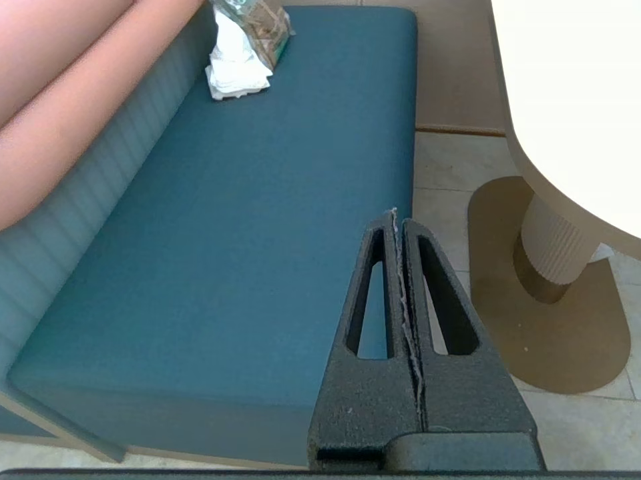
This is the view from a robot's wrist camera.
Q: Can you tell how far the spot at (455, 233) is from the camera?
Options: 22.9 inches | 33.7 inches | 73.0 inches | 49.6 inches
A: 49.6 inches
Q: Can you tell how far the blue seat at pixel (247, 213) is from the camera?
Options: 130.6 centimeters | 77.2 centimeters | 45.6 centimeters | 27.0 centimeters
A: 77.2 centimeters
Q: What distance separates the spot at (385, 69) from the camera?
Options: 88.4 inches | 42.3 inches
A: 42.3 inches
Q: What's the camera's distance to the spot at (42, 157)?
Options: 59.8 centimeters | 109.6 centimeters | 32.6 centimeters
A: 59.8 centimeters
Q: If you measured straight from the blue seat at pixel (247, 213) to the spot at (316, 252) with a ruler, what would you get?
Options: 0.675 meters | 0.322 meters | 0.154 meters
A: 0.154 meters
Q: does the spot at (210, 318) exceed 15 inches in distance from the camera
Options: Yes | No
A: Yes
